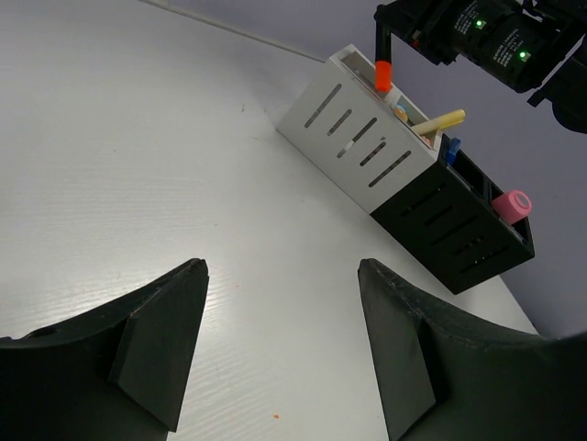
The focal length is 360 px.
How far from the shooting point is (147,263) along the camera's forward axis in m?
0.298

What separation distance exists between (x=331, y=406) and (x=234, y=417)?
98 millimetres

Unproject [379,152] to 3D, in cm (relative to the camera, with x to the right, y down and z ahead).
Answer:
(11.1, -9.8, 48.0)

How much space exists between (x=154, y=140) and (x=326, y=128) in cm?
22.7

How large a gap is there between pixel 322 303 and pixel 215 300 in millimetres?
124

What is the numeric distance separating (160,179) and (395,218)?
329 millimetres

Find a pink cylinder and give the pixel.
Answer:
[512,204]

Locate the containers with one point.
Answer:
(362, 147)

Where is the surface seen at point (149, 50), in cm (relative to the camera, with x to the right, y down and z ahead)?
(-18.6, -22.2, 45.2)

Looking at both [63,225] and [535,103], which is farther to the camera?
[535,103]

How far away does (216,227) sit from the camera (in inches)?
14.21

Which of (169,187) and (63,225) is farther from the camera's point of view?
(169,187)

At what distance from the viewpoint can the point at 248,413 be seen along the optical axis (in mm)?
279

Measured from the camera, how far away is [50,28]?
0.376 m

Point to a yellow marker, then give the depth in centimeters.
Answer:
(440, 120), 50.2 centimeters

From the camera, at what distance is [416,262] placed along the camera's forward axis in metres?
0.546

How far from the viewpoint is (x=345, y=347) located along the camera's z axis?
14.68 inches

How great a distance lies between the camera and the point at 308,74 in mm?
692

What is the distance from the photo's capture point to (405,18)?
1.329 ft

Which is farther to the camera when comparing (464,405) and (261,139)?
(261,139)
